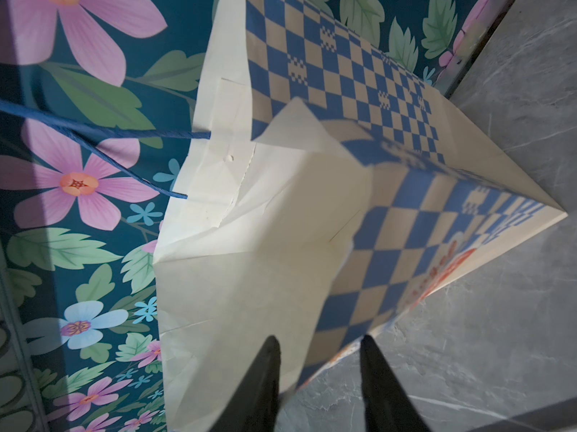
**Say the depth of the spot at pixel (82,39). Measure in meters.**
Maybe 0.157 m.

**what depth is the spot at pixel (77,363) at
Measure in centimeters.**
Roughly 35.4 cm from the viewpoint.

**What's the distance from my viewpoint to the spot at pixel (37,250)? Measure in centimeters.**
Somewhere near 23.2 cm.

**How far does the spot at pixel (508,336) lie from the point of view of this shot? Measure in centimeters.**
Somewhere near 23.4 cm.

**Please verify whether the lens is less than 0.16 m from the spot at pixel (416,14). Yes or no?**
No.

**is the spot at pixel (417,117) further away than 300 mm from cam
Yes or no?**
No.

